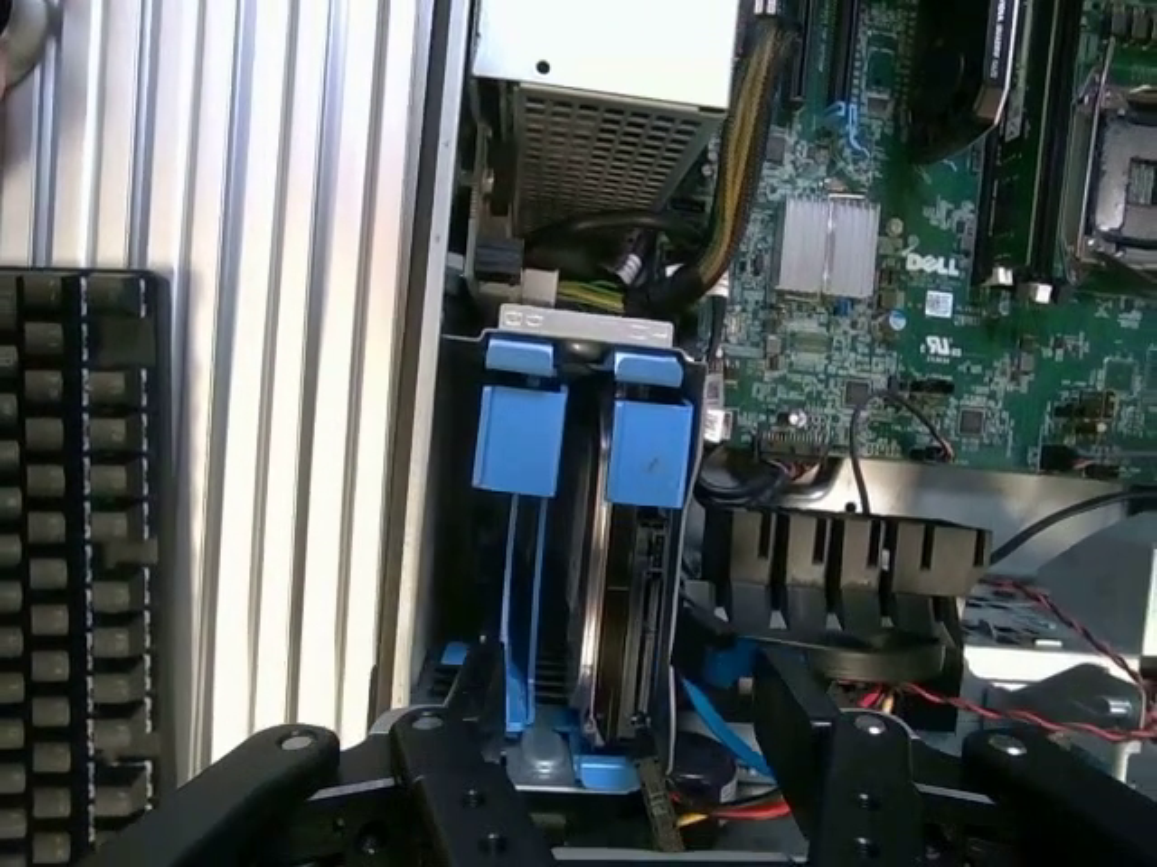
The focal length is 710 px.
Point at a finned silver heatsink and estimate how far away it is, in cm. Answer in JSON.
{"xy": [828, 233], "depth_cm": 31.7}
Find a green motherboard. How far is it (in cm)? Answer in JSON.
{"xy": [1034, 374], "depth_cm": 33.8}
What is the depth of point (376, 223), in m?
0.331
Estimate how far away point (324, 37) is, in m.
0.326
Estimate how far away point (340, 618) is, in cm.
33.9
